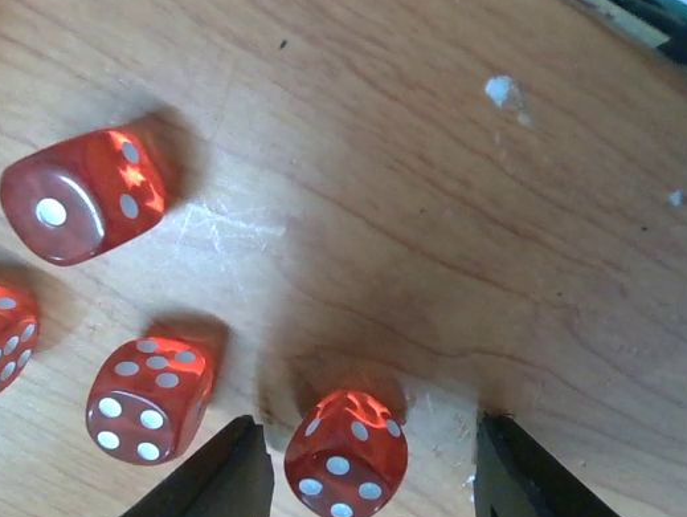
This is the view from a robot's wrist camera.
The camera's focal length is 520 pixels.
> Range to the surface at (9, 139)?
Estimated at 3.4 inches.
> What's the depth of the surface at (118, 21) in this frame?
I'd estimate 3.0 inches.
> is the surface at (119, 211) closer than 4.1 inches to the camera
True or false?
True
